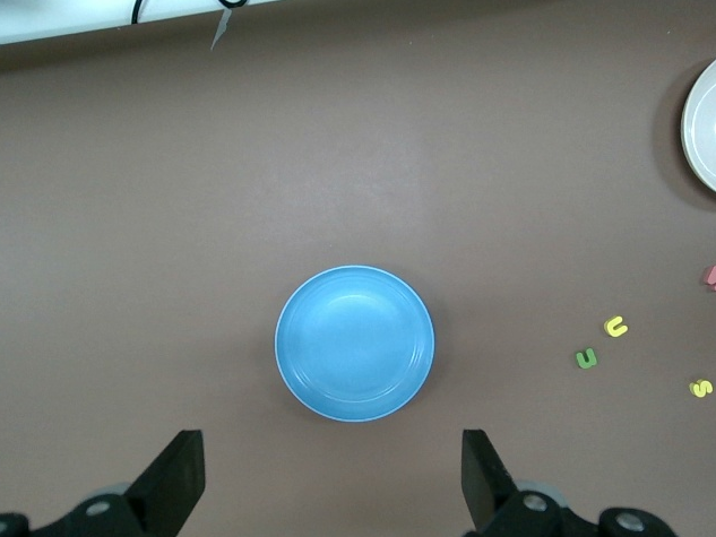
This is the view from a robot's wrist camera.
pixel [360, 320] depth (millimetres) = 562
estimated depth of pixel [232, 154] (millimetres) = 555
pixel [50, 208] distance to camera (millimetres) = 556
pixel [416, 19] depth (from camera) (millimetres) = 549
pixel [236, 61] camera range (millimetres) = 549
